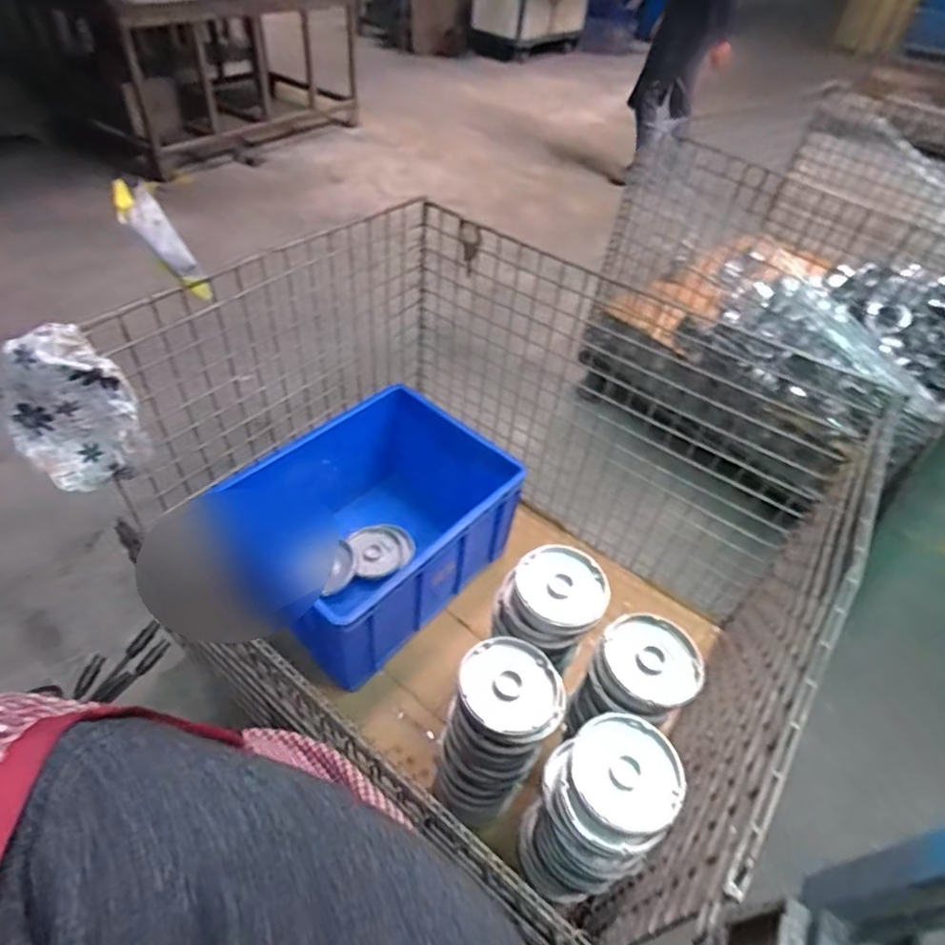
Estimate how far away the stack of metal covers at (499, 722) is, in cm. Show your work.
Endpoints: (540, 650), (445, 807)
Real size: about 30.0 cm
Size in pixels = sqrt((540 - 445)^2 + (807 - 650)^2) = 184 px
Focal length: about 580 px
Distance = focal length * real size / size in pixels = 580 * 30.0 / 184 = 94.6 cm
